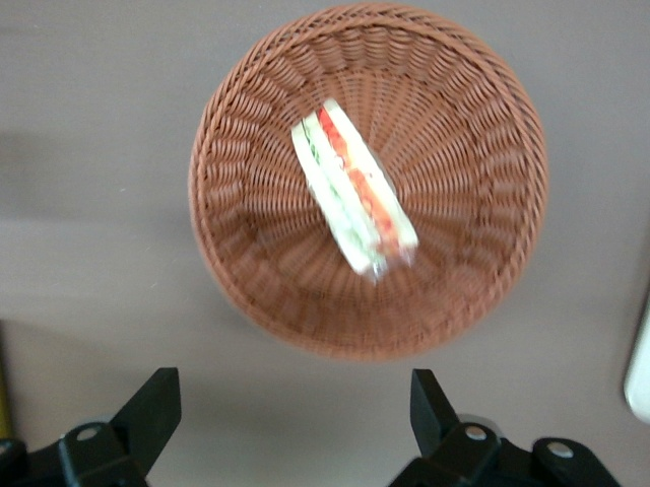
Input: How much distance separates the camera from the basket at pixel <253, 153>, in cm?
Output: I'd estimate 35.7 cm.
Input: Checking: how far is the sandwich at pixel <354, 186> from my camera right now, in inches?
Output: Depth: 10.9 in.
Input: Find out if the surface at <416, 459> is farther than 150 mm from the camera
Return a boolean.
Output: False
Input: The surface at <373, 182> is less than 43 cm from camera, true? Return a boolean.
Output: True
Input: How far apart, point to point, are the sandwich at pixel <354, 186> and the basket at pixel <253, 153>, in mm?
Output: I get 126 mm.
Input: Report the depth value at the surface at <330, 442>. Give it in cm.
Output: Around 44.9 cm.
